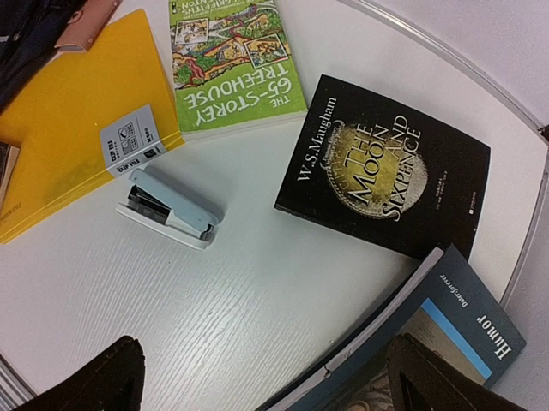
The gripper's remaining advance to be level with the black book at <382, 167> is 20.6 cm.
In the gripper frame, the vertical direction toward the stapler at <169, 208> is down.
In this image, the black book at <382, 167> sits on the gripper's right.
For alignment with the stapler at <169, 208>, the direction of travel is left.
